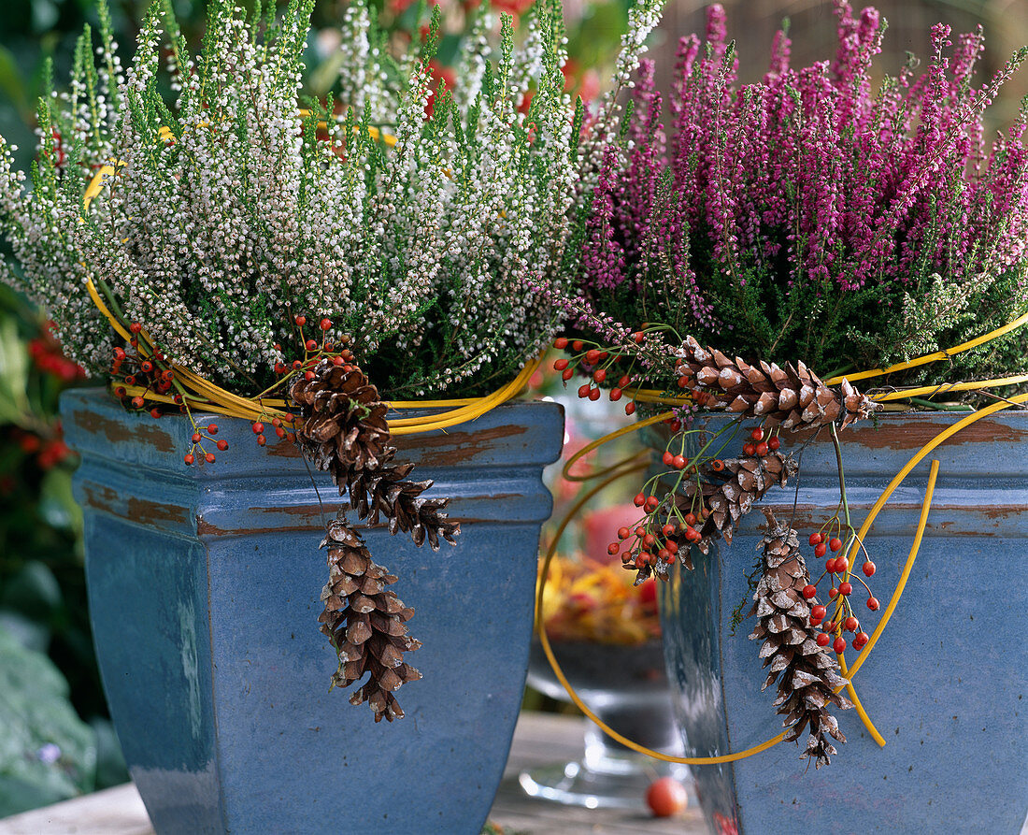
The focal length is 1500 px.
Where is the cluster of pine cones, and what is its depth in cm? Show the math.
Location: (778, 544)
Opposite edges: (732, 359), (819, 766)
Span in pixels = √((819 − 732)² + (766 − 359)²) = 416 px
Actual span ≈ 20.2 cm
Distance = focal length × actual span / span in pixels = 1500 × 20.2 / 416 = 72.8 cm
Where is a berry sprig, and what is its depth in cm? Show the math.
Location: (676, 504)
Opposite edges: (636, 583), (733, 424)
Span in pixels = √((733 − 636)² + (583 − 424)²) = 186 px
Actual span ≈ 9.2 cm
Distance = focal length × actual span / span in pixels = 1500 × 9.2 / 186 = 74.2 cm
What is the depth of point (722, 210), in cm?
76.7
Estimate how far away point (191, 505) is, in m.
0.776
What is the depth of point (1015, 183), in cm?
77.5
